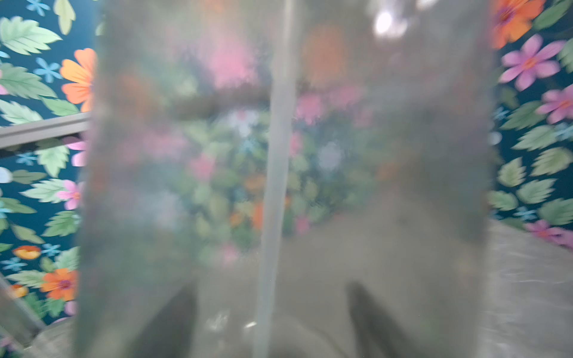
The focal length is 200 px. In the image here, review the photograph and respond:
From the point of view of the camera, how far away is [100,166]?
376 millimetres

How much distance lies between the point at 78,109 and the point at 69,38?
4.52 inches

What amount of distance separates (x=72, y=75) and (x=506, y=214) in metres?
1.058

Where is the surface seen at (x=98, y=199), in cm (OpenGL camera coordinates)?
(-33.4, -3.3, -37.5)

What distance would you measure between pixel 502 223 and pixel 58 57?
1.028 m

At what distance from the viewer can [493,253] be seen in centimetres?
44.2

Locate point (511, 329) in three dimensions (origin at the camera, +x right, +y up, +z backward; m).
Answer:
(0.365, -0.216, -0.310)

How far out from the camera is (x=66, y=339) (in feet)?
1.358

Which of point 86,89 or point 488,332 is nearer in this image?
point 488,332

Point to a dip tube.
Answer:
(276,186)

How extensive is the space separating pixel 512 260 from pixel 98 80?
90.0 cm

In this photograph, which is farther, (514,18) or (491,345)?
(514,18)

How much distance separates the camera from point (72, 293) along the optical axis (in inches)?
19.12

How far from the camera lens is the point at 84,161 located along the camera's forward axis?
0.374 meters

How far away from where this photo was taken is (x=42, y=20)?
0.341 meters

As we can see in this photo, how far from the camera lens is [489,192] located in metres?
0.511

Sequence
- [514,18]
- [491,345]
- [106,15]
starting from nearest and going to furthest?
[491,345], [106,15], [514,18]

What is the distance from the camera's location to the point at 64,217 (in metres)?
0.440
